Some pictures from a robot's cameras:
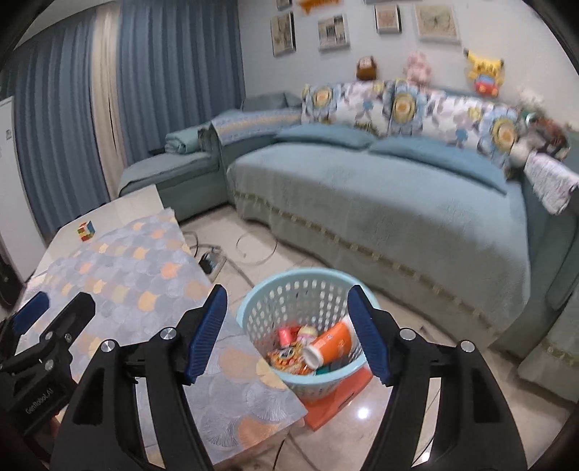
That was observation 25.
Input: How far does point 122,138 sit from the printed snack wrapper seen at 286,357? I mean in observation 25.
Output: 94.4 inches.
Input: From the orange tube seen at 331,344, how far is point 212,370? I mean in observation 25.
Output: 9.9 inches.
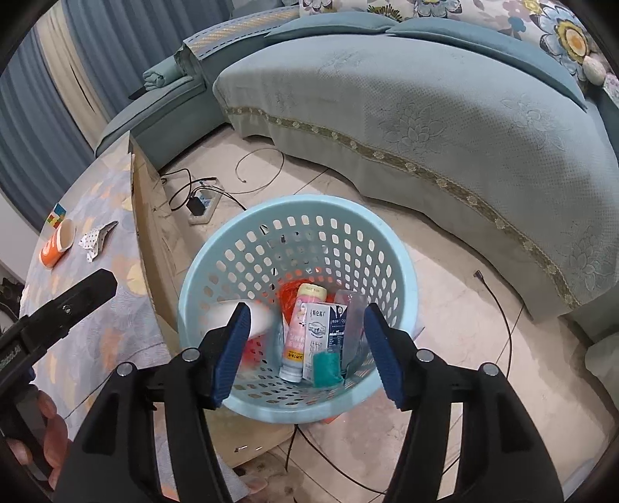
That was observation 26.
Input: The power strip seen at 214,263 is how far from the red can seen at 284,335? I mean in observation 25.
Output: 24.1 inches.
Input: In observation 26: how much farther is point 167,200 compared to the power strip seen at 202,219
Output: 6.8 inches.
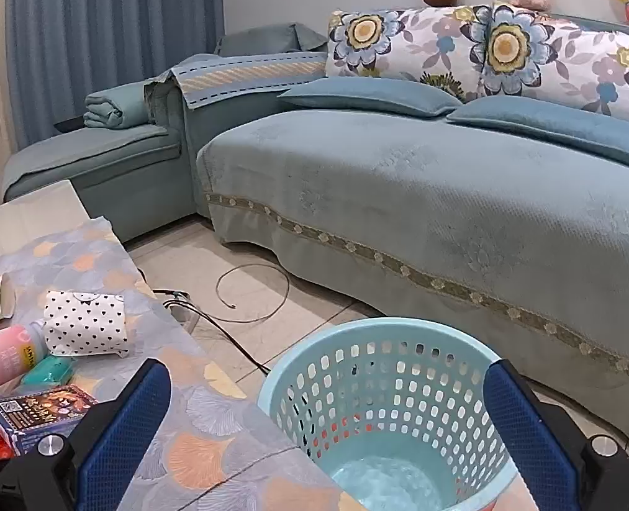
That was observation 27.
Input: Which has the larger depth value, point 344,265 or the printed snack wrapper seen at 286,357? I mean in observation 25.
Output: Point 344,265.
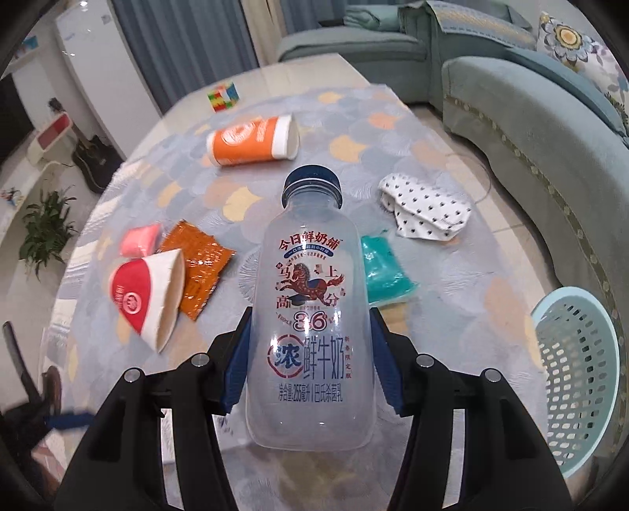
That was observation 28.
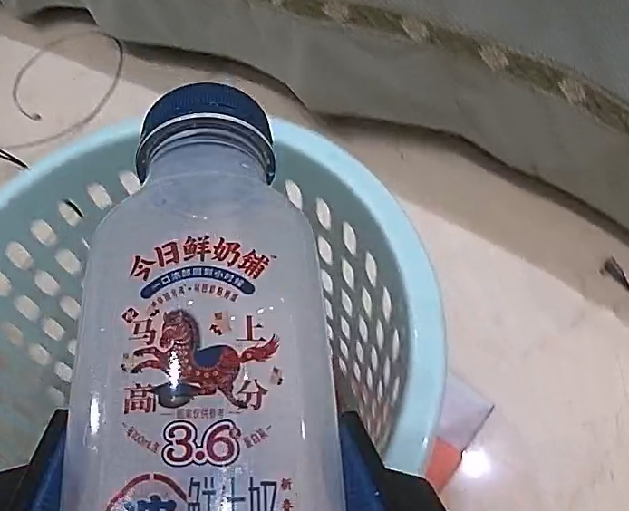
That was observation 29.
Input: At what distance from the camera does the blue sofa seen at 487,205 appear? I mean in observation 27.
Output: 24.3 inches.
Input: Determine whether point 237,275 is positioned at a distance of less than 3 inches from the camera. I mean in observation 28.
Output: No.
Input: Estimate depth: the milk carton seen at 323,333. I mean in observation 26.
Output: 13.3 inches.
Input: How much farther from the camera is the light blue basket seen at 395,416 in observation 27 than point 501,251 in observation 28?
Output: 13.0 inches.
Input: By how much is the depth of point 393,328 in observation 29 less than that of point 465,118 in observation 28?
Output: 19.1 inches.
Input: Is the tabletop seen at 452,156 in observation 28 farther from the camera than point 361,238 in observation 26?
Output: Yes.
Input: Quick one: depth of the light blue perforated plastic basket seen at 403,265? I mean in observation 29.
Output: 8.9 inches.
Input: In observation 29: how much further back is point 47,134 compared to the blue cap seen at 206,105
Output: 26.1 inches.
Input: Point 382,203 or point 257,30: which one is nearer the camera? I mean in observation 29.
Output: Point 382,203.
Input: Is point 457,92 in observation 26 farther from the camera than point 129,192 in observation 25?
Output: No.
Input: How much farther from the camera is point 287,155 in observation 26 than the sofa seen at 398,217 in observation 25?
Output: 13.4 inches.
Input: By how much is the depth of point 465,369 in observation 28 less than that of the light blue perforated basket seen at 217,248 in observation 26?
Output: 6.9 inches.
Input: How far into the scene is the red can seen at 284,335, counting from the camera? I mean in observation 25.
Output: 20.1 inches.
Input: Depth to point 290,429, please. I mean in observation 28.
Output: 3.1 inches.
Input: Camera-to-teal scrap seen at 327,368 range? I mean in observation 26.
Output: 11.8 inches.
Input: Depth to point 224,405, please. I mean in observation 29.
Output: 3.8 inches.
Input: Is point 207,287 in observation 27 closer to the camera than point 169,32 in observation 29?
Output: No.
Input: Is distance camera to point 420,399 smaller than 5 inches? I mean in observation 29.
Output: No.
